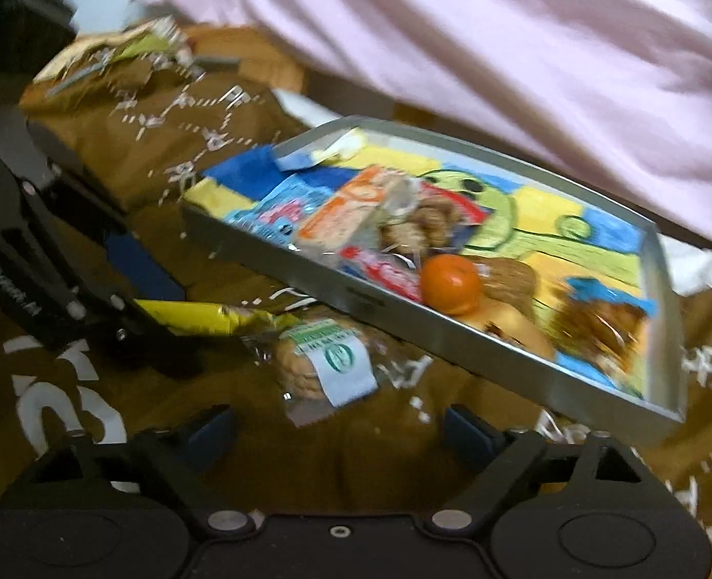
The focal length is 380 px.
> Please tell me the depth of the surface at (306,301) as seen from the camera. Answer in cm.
About 23.2 cm
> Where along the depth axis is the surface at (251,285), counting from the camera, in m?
About 0.241 m
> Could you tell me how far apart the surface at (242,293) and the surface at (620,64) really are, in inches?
About 18.0 in
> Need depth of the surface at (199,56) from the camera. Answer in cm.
About 52.3 cm
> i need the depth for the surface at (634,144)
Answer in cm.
About 30.1 cm
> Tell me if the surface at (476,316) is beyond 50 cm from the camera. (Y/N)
N
